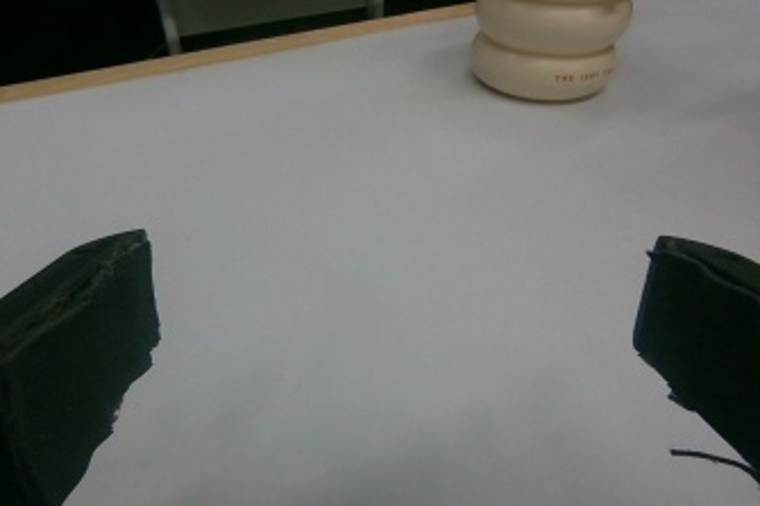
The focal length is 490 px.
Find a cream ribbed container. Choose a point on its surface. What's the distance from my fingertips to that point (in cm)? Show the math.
Where the fingertips would meet: pixel (391, 266), depth ≈ 11.4 cm
Cream ribbed container: pixel (554, 5), depth ≈ 30.6 cm
Ahead = object depth - fingertip depth = 30.6 - 11.4 = 19.2 cm
Right of the fingertips ≈ 11.9 cm
Down from the fingertips ≈ -15.0 cm
Distance = √(ahead² + right² + down²) = √(19.2² + 11.9² + (-15.0)²) = 27.1 cm
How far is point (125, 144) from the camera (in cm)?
31.0
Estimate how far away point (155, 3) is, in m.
1.552
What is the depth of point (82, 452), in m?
0.068
